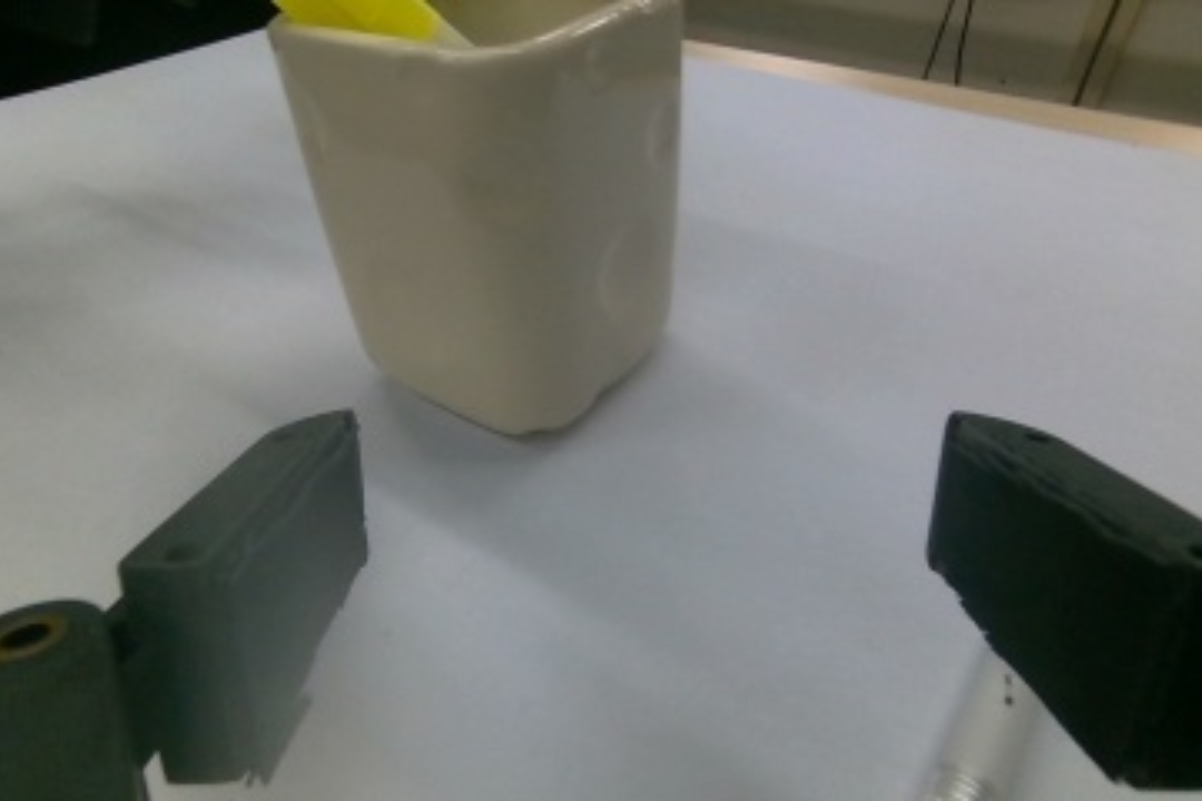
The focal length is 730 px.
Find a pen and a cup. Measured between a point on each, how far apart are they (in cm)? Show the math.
Pen: pixel (999, 709), depth ~ 14.6 cm
Cup: pixel (489, 151), depth ~ 14.9 cm
Gap across the image ~ 15.4 cm
Depth gap = 14.9 - 14.6 = 0.3 cm
Distance = sqrt(gap across the image**2 + depth gap**2) = sqrt(15.4**2 + 0.3**2) = 15.4 cm
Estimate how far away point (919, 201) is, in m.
0.31
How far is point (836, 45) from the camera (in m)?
1.38
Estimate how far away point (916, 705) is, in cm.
14.8
